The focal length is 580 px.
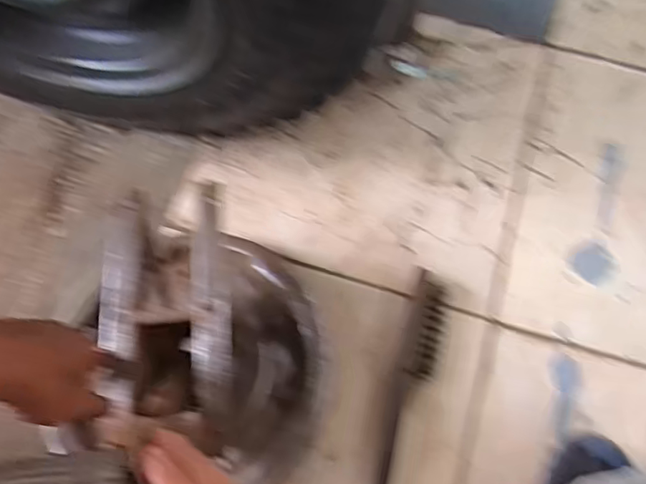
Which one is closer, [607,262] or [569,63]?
[607,262]

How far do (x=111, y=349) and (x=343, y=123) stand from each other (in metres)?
0.414

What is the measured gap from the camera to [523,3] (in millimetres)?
815

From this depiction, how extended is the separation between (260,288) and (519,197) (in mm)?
337

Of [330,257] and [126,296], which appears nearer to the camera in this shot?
[126,296]

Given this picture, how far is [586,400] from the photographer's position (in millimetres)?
640

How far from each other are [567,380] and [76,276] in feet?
1.879

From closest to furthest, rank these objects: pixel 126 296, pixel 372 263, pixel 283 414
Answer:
pixel 126 296 → pixel 283 414 → pixel 372 263

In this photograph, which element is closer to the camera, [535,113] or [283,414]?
[283,414]

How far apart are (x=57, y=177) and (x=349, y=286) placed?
39.3cm

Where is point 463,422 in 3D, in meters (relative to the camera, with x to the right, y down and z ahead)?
(0.153, 0.197, 0.625)

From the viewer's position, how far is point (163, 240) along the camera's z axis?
62.7 cm

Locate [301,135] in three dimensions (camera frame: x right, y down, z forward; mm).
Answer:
(-28, -138, 751)

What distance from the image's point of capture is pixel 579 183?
0.707 metres

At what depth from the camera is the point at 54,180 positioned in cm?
72.7

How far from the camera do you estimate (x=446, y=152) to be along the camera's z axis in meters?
0.737

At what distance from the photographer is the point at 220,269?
63.7 centimetres

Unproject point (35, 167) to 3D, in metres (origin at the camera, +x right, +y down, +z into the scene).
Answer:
(-0.363, -0.093, 0.733)

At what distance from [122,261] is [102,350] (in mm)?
81

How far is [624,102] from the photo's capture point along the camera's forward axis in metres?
0.742

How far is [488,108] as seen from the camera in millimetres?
756

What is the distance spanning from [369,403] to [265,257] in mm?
199

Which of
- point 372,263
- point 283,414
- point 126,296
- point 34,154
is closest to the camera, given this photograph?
point 126,296
